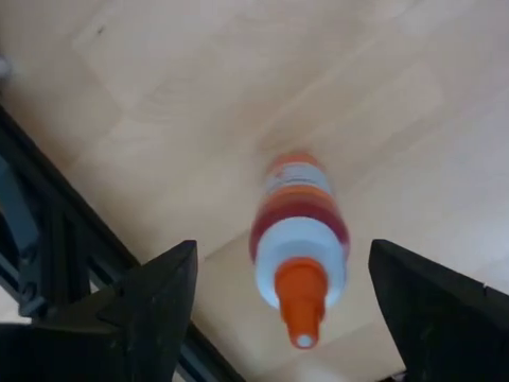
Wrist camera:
How far does the hand have to reach forward to get level with the tiny whitish food coloring bottle located at (298, 232) in millimetres? -> The axial distance from the jaws to the tiny whitish food coloring bottle located at (298, 232) is 8 millimeters.
Tell me the horizontal and vertical moves to align the end effector with the tiny whitish food coloring bottle located at (298, 232). In millimetres, please. -> To center the tiny whitish food coloring bottle located at (298, 232) on the tool axis, the gripper moves 9 millimeters right and 4 millimeters up.
